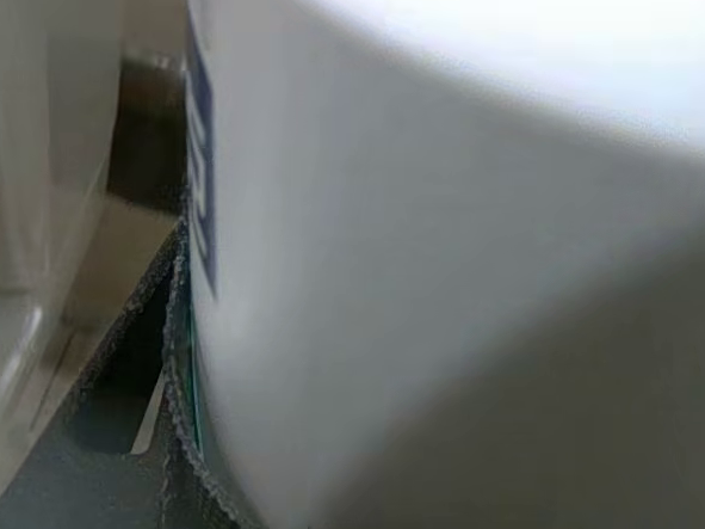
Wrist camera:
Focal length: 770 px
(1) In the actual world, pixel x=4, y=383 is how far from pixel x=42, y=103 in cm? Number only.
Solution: 16.7
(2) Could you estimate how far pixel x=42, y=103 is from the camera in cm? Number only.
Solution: 32.0
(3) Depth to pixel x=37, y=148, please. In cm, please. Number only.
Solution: 33.3
